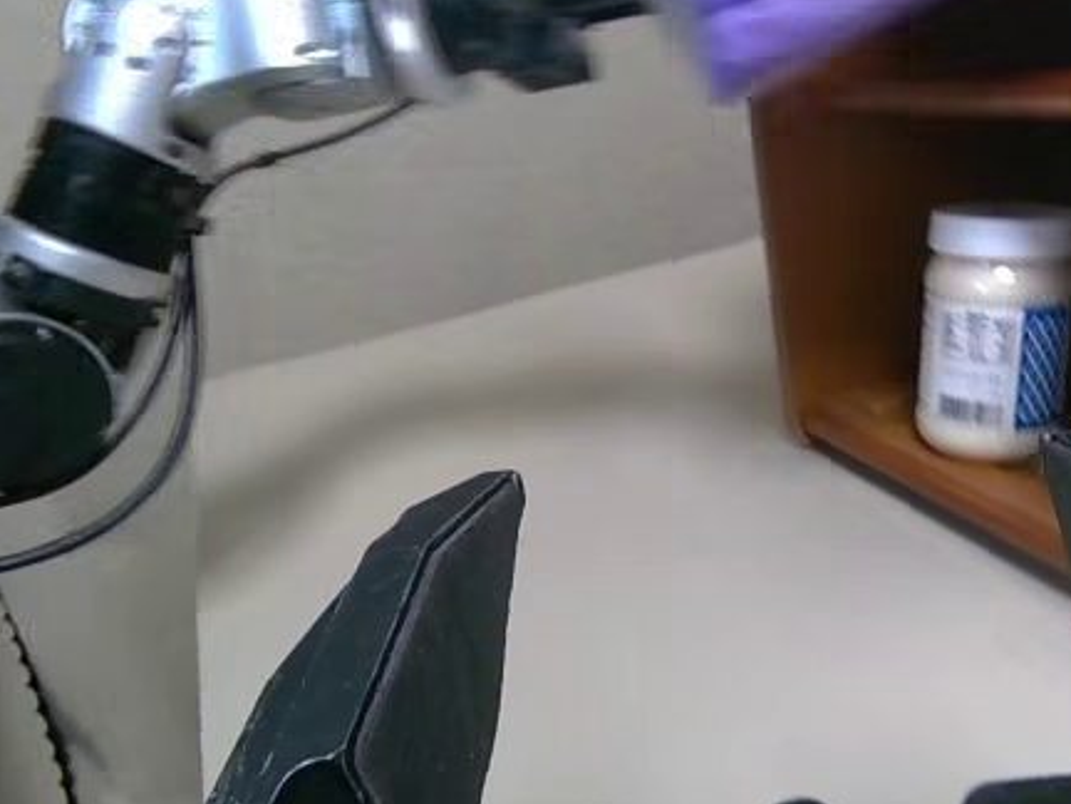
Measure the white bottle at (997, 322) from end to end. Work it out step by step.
Actual size ~ 9.7 cm
Endpoints: (988, 460), (1005, 205)
Apparent size = sqrt((1005 - 988)**2 + (460 - 205)**2) = 256 px
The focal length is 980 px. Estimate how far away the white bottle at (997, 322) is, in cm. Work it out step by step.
Distance = focal length * actual size / apparent size = 980 * 9.7 / 256 = 37.1 cm
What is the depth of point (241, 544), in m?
0.406
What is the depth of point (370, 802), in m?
0.068
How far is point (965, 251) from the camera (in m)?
0.361
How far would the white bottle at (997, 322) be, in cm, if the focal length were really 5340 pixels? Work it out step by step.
Distance = focal length * actual size / apparent size = 5340 * 9.7 / 256 = 202.3 cm
